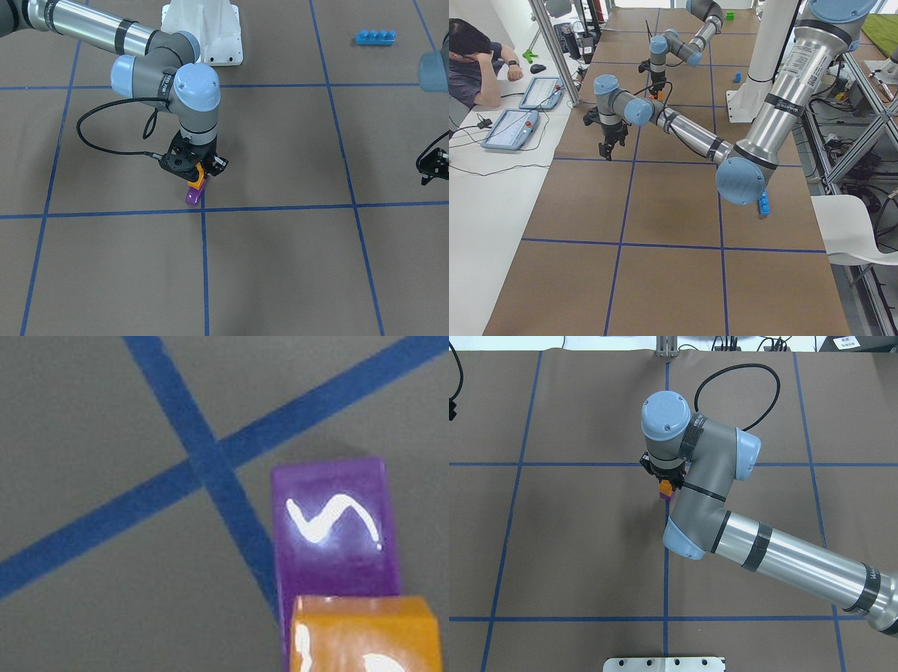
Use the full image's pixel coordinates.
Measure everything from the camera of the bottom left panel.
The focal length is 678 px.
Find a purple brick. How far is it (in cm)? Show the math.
Location: (336, 531)
Endpoints: (277, 568), (397, 558)
Size in the image = sqrt((397 - 277)**2 + (568 - 558)**2) = 120 px
Real size ~ 3.1 cm
Depth = focal length * real size / size in the image = 678 * 3.1 / 120 = 17.5 cm
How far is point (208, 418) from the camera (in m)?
0.207
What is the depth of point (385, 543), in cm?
17.6
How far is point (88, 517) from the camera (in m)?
0.207
